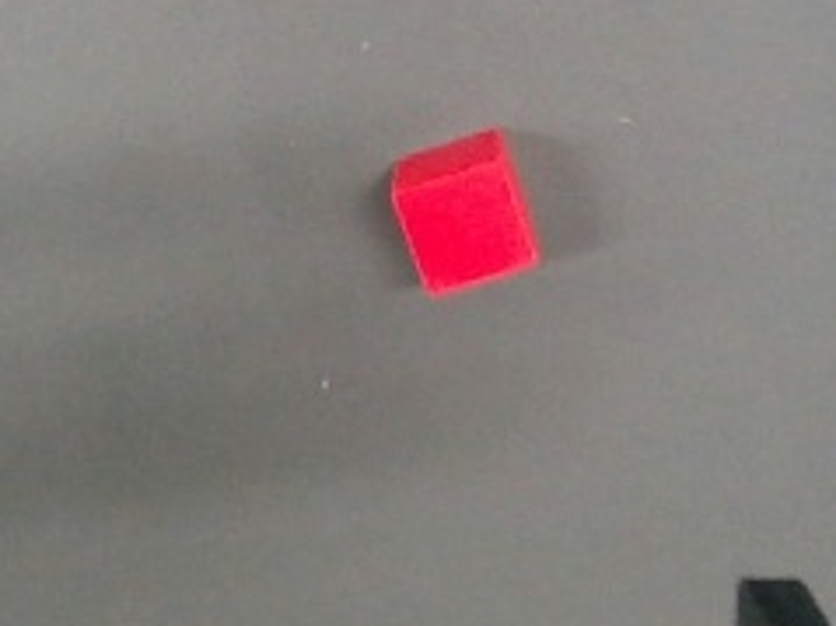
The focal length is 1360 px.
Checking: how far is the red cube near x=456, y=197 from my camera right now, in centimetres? 40.0
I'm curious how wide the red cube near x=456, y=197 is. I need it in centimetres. 3.7
